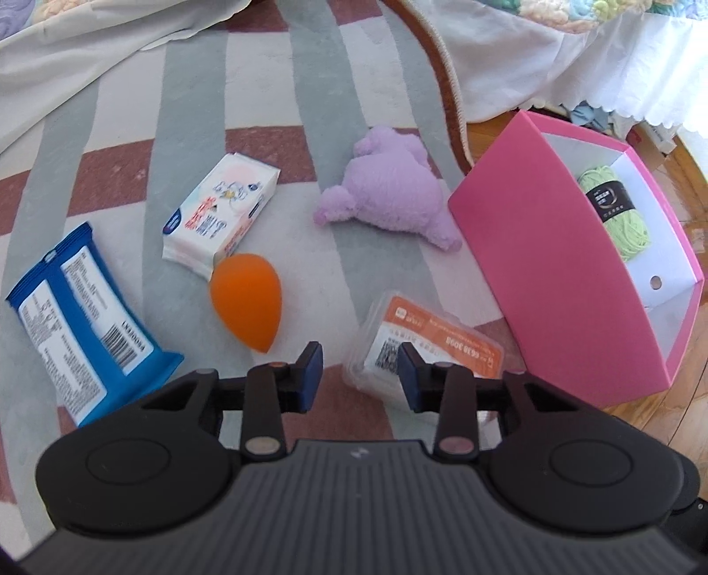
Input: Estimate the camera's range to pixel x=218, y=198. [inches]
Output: 7.5 in
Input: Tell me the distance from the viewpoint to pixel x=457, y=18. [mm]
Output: 247 mm
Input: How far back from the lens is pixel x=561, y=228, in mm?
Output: 178 mm
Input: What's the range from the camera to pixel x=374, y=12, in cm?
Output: 25.2 cm
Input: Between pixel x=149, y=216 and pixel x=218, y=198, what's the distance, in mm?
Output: 58 mm
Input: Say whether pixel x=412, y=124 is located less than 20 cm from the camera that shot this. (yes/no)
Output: No
